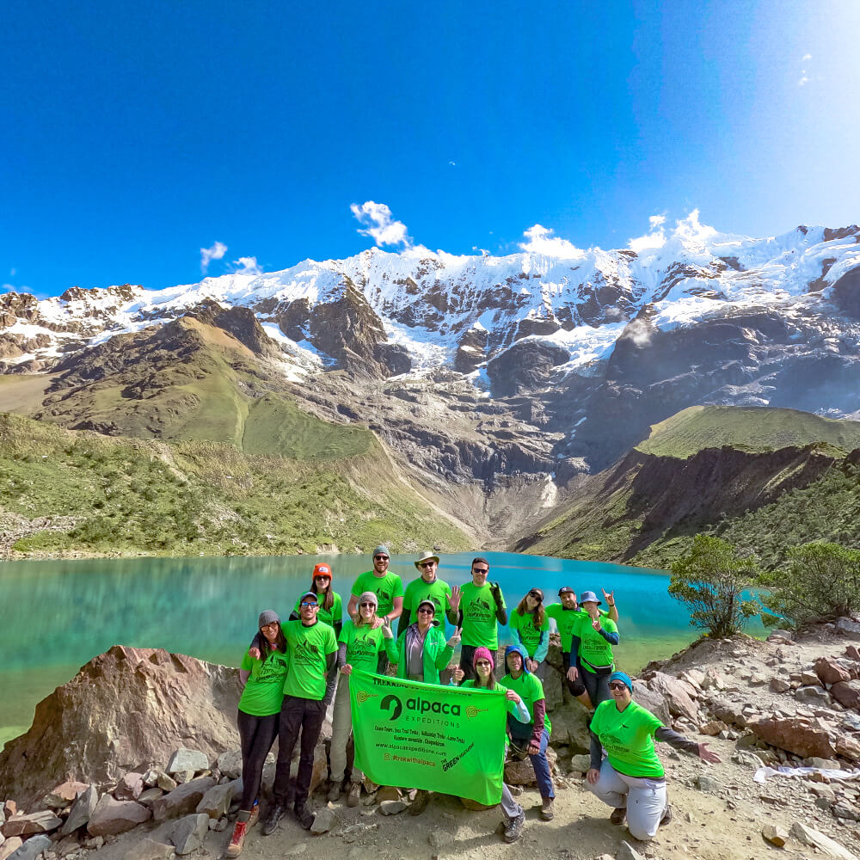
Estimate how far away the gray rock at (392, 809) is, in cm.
665.6
